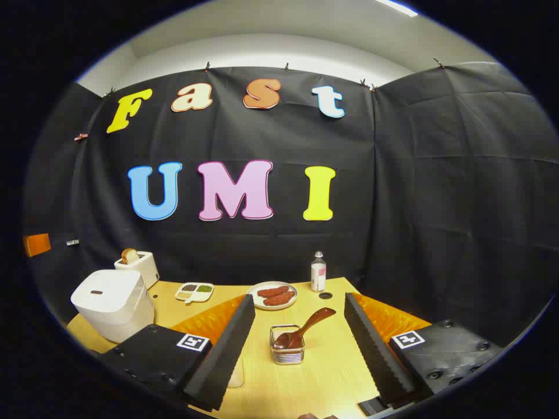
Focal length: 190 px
straight-line distance the plate at (258, 299) to the chopstick holder at (288, 354): 36.5cm
the wooden spoon at (303, 330) to the bottle at (318, 272) dist: 37.0cm
the divided dish at (194, 291) depth from viewpoint: 64.7cm
